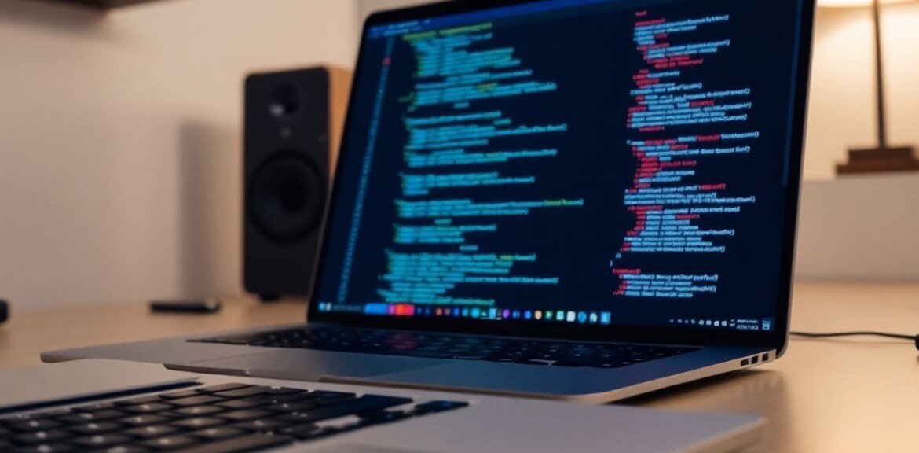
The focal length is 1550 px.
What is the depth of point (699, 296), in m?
0.87
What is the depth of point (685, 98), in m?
0.91
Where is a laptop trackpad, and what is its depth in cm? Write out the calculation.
Location: (314, 364)
Opposite edges: (191, 367), (448, 362)
Size in pixels = √((448 - 191)² + (367 - 362)²) = 257 px
Actual size ≈ 13.3 cm
Depth = focal length × actual size / size in pixels = 1550 × 13.3 / 257 = 80.2 cm
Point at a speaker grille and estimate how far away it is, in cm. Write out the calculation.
Location: (287, 196)
Opposite edges: (281, 241), (291, 151)
Size in pixels = √((291 - 281)² + (241 - 151)²) = 91 px
Actual size ≈ 8.7 cm
Depth = focal length × actual size / size in pixels = 1550 × 8.7 / 91 = 148.2 cm
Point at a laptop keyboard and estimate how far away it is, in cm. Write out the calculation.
Location: (459, 348)
Opposite edges: (194, 340), (693, 348)
Size in pixels = √((693 - 194)² + (348 - 340)²) = 499 px
Actual size ≈ 27.8 cm
Depth = focal length × actual size / size in pixels = 1550 × 27.8 / 499 = 86.4 cm
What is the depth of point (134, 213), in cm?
150.8
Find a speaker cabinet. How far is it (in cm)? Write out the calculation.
Location: (288, 173)
Opposite edges: (270, 298), (303, 70)
Size in pixels = √((303 - 270)² + (298 - 70)²) = 230 px
Actual size ≈ 22.2 cm
Depth = focal length × actual size / size in pixels = 1550 × 22.2 / 230 = 149.6 cm
